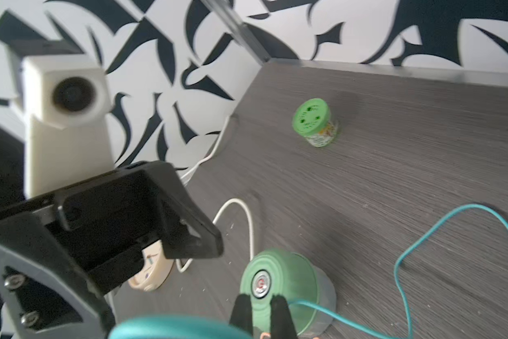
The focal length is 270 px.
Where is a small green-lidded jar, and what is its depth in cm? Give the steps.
Position in the image: (316, 125)
Edges: (299, 107), (334, 137)
Size in the image = √((334 - 299)² + (137 - 107)²) = 46 px
Actual size ≈ 8.2 cm
Depth = focal length × actual size / size in the image = 270 × 8.2 / 46 = 48.1 cm
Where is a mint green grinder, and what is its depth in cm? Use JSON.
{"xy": [278, 273], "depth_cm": 30.0}
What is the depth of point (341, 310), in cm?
35.1
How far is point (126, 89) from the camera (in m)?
0.649
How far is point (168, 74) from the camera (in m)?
0.694
